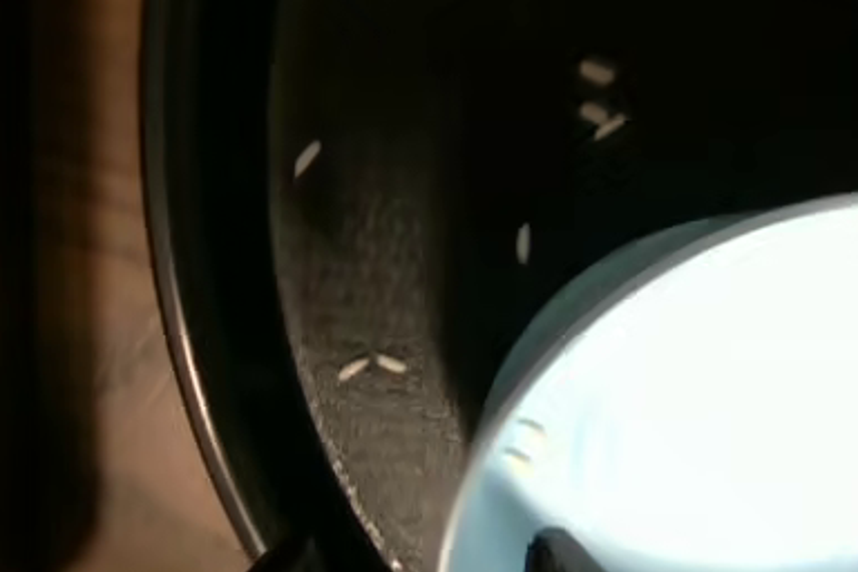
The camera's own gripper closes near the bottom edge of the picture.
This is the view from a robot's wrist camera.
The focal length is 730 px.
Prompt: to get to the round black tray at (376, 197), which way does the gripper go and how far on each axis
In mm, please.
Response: left: 9 millimeters, then up: 31 millimeters, then forward: 60 millimeters

